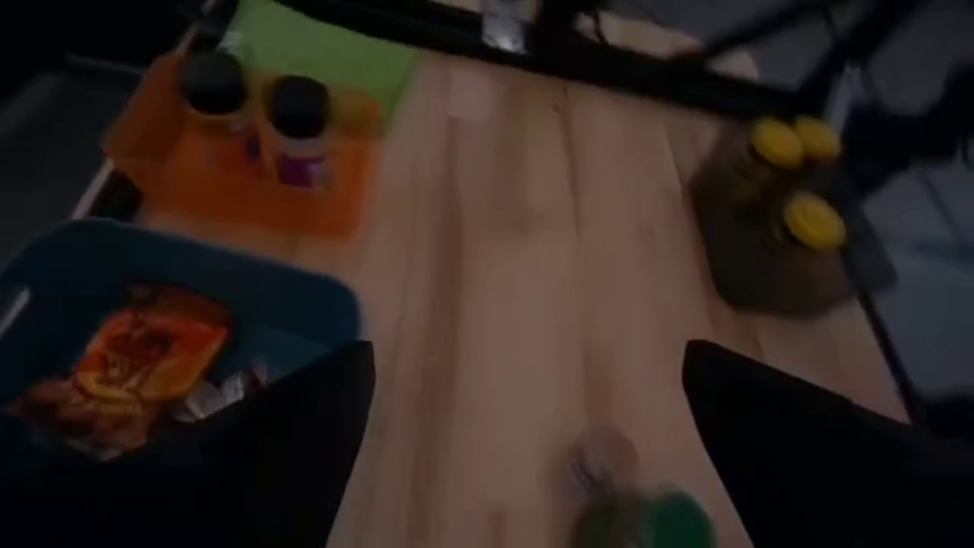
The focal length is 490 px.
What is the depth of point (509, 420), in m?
0.384
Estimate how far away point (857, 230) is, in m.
0.477
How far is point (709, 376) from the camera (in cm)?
9.7
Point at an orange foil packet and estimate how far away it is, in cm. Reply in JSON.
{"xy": [160, 337], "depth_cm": 31.9}
